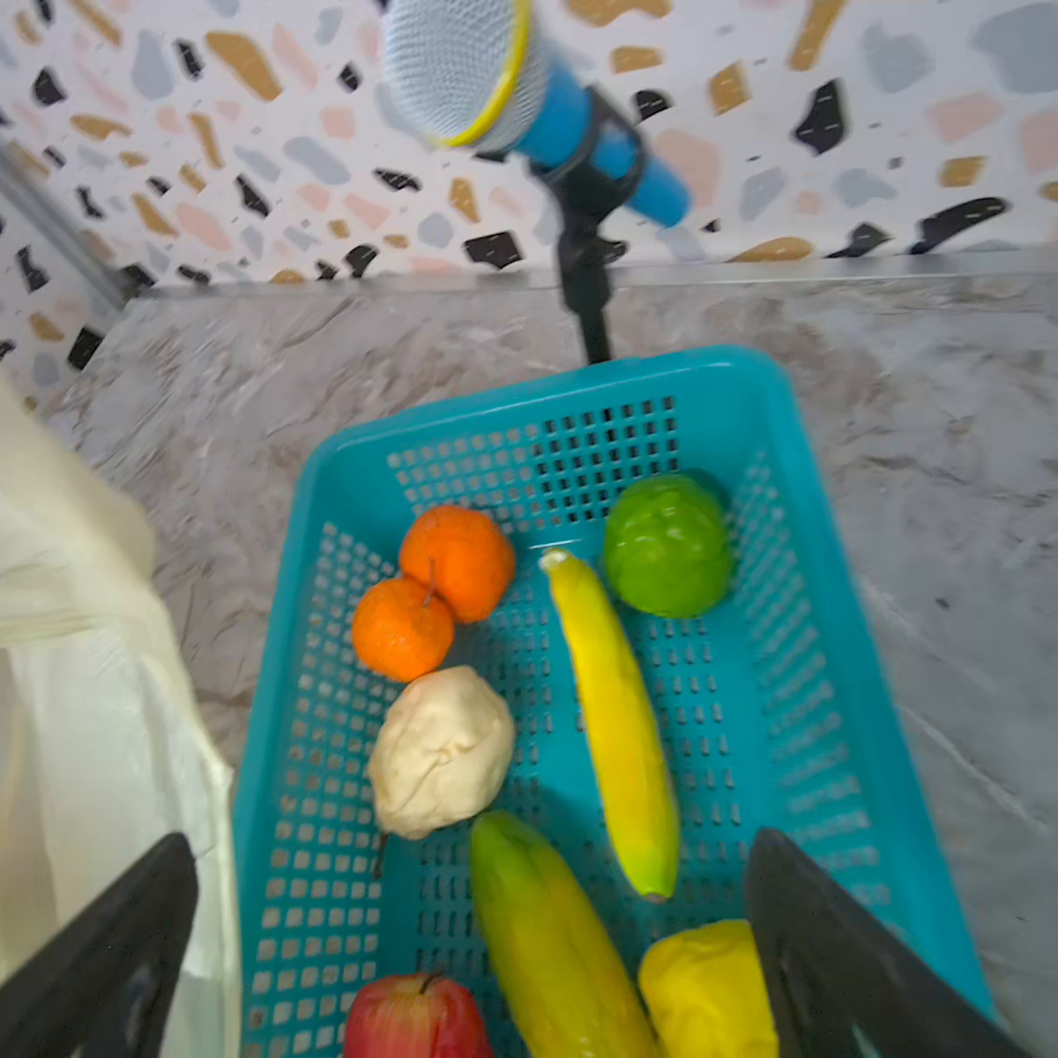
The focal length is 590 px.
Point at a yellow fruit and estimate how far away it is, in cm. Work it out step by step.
Pixel: (569, 994)
Edge pixels: (493, 968), (601, 923)
Apparent size = √((601 - 493)² + (968 - 923)²) = 117 px
Physical size ≈ 4.9 cm
Distance = focal length × physical size / apparent size = 590 × 4.9 / 117 = 24.7 cm
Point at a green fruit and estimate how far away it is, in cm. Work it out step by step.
Pixel: (664, 534)
Edge pixels: (651, 478), (680, 618)
Apparent size = √((680 - 651)² + (618 - 478)²) = 143 px
Physical size ≈ 7.0 cm
Distance = focal length × physical size / apparent size = 590 × 7.0 / 143 = 28.9 cm
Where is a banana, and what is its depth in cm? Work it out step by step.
Pixel: (635, 784)
Edge pixels: (585, 729), (653, 712)
Apparent size = √((653 - 585)² + (729 - 712)²) = 70 px
Physical size ≈ 3.5 cm
Distance = focal length × physical size / apparent size = 590 × 3.5 / 70 = 29.5 cm
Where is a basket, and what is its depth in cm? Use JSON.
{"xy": [781, 736], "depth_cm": 26.5}
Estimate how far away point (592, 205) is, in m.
0.261
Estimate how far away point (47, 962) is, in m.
0.067
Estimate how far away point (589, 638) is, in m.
0.316
